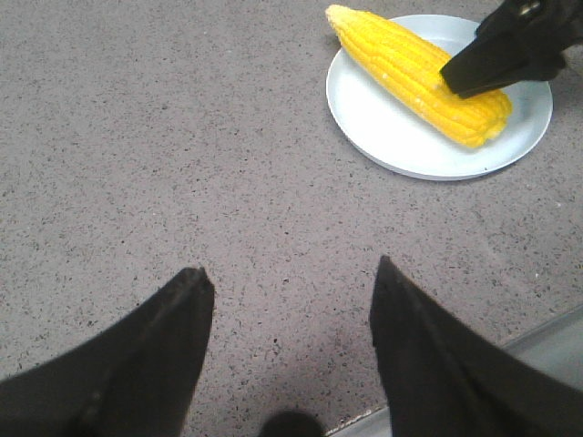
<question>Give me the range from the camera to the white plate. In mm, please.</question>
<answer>Approximately 380 mm</answer>
